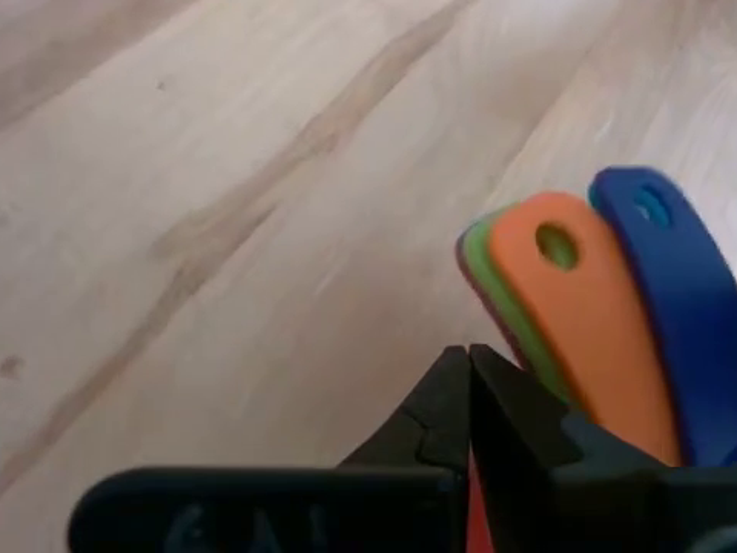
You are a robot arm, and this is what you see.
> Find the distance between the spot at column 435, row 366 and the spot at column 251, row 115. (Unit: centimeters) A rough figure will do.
Just about 8 cm.
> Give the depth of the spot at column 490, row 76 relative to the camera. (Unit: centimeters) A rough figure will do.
The camera is 17 cm from the spot at column 490, row 76.
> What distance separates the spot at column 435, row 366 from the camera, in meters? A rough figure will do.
0.09 m, roughly.
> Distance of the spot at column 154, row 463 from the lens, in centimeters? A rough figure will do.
Approximately 11 cm.
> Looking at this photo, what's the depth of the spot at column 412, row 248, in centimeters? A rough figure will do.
Its depth is about 15 cm.
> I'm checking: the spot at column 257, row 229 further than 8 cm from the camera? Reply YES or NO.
YES
